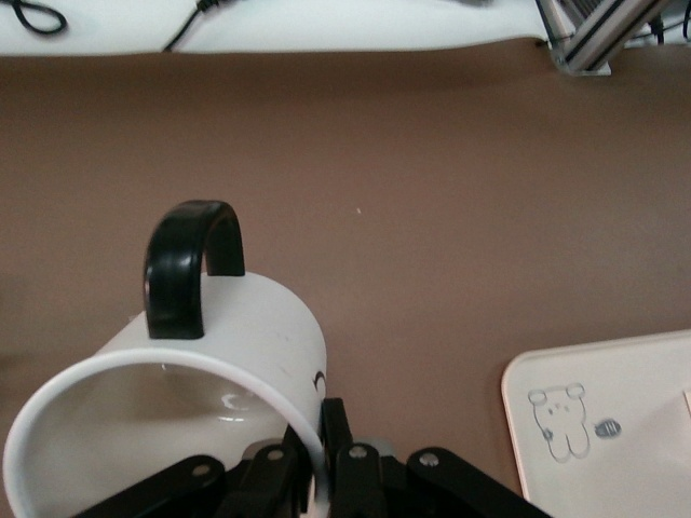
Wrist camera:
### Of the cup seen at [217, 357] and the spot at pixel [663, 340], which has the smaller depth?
the cup seen at [217, 357]

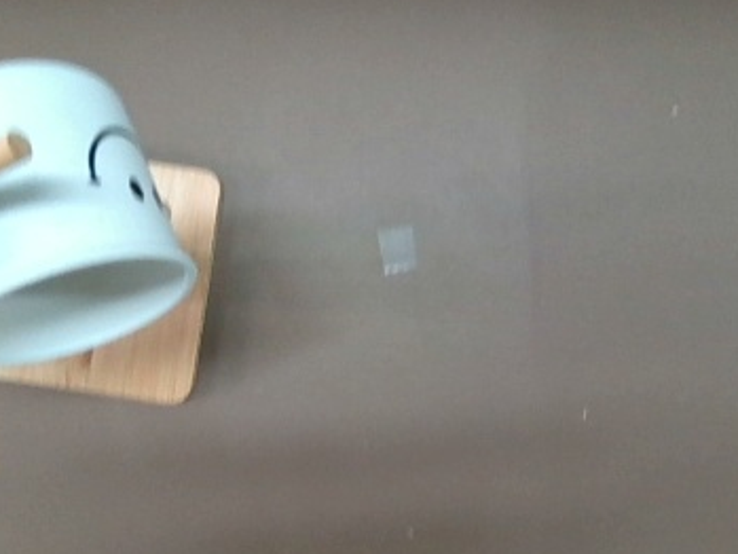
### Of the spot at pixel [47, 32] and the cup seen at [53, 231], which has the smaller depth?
the cup seen at [53, 231]

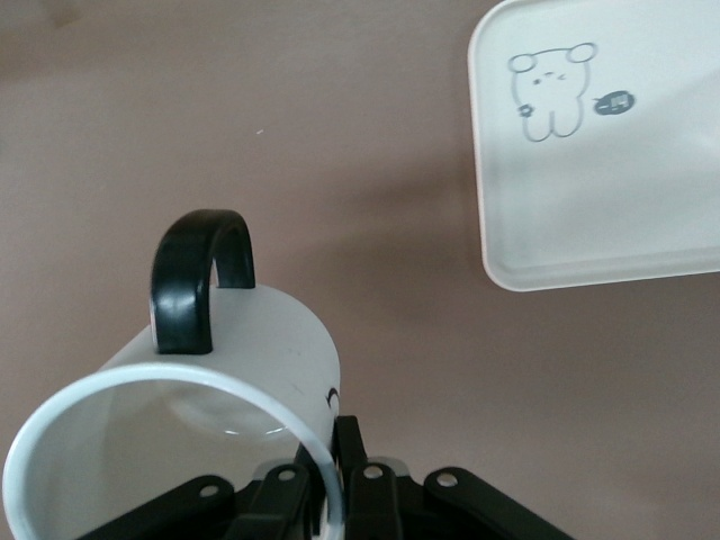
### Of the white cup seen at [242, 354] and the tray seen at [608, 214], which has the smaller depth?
the white cup

